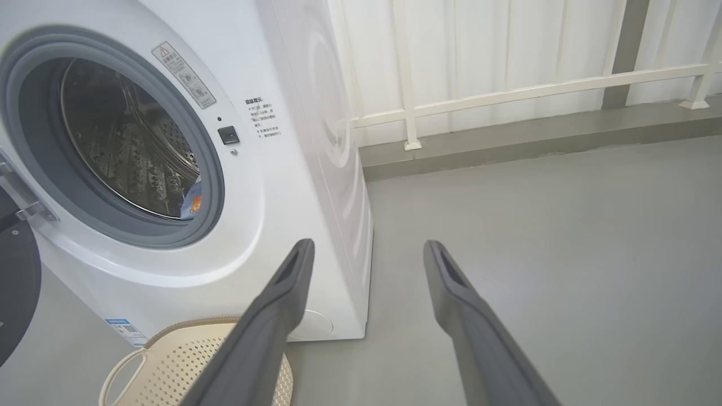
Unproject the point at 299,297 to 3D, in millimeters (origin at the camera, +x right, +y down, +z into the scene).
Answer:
(-19, 23, 88)

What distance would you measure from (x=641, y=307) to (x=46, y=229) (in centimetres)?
113.3

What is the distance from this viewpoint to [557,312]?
0.549m

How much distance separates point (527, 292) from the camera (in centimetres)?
60.2

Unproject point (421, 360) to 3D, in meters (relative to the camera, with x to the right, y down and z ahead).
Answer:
(0.122, 0.261, 0.532)

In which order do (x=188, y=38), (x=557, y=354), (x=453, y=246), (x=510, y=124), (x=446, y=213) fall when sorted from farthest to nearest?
(x=510, y=124)
(x=446, y=213)
(x=453, y=246)
(x=557, y=354)
(x=188, y=38)

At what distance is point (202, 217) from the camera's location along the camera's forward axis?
0.440 m

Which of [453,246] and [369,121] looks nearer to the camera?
[453,246]

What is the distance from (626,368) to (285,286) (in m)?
0.625

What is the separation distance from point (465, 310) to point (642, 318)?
26.53 inches

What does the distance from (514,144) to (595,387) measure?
0.899 meters

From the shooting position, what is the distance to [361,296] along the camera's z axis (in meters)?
0.586

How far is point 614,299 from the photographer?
1.772ft

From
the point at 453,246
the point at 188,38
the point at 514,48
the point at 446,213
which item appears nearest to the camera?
the point at 188,38

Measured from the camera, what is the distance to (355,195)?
64.6 cm

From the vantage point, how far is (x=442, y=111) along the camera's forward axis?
1175 millimetres

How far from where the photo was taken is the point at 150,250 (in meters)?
0.500

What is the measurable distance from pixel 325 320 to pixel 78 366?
2.350 ft

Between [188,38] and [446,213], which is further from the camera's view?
[446,213]

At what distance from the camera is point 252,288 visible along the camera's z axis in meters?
0.504

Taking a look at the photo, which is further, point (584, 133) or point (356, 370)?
point (584, 133)

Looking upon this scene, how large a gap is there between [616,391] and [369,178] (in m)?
1.001

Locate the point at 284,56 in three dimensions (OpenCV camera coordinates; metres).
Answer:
(-0.088, -0.199, 0.322)
